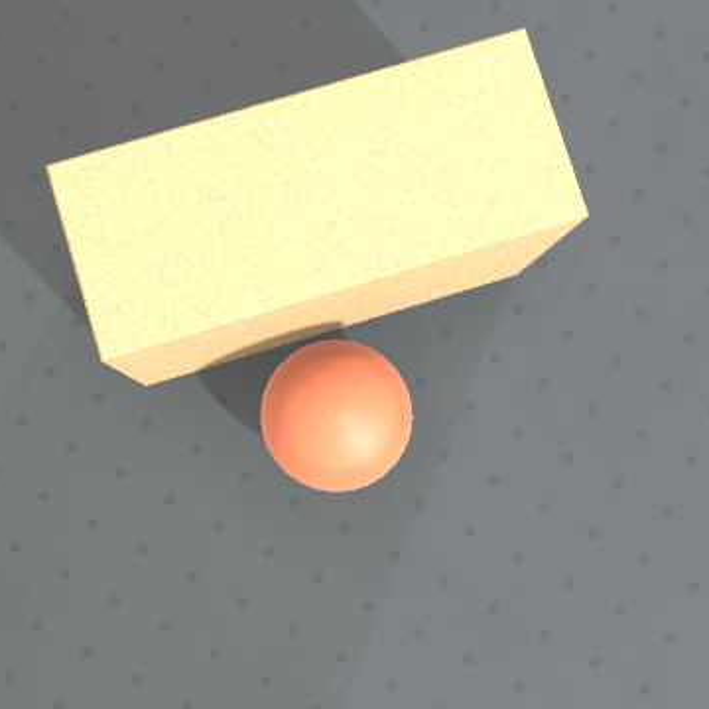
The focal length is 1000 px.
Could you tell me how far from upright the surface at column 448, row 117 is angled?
~90°

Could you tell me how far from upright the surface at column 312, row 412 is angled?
~70°

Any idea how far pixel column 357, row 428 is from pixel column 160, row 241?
~96 millimetres

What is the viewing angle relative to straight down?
~7°

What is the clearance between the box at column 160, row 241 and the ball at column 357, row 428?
~6 millimetres

